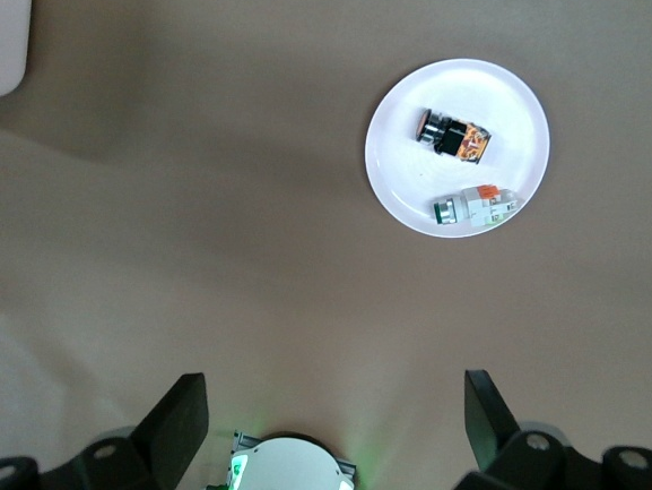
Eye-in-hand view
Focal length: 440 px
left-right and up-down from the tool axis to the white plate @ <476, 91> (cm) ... right 12.3 / up 15.4
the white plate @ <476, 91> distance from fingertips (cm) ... 34.5
